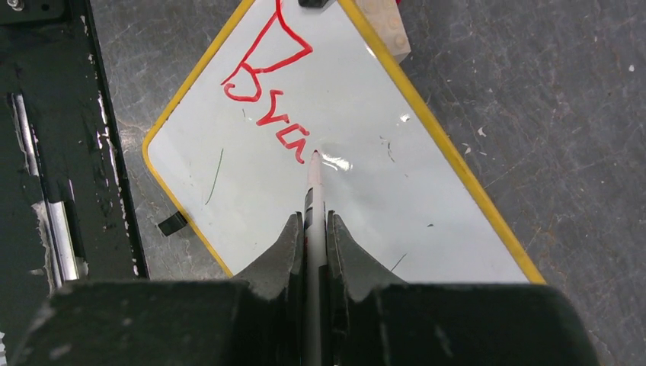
(1) In this image, is the spot at pixel (445, 204) over 8 centimetres away from the camera?
Solution: yes
(2) depth of the spot at pixel (495, 247)
No need to be exact. Tell me briefly.
Solution: The spot at pixel (495, 247) sits about 17 centimetres away.
(3) Tell me how much more distant the spot at pixel (484, 113) is than the spot at pixel (64, 251). No need to be exact. Tell me briefly.
Solution: It's 6 centimetres farther away.
(4) If I'm looking through this camera, how far away is the spot at pixel (624, 20)? No need to be exact. Tell me briefly.
Solution: Roughly 37 centimetres from the viewpoint.
(5) Tell me the distance from the camera to the spot at pixel (276, 139). No need to be exact. Tell me briefly.
Solution: Somewhere near 21 centimetres.
(6) What's the spatial distance between the spot at pixel (445, 204) and the spot at pixel (145, 254)? No need to be exact. Tell me briefly.
Solution: Just about 26 centimetres.
(7) At what distance from the camera does the spot at pixel (145, 254) appear? No need to be exact. Tell me briefly.
Solution: It's about 30 centimetres away.
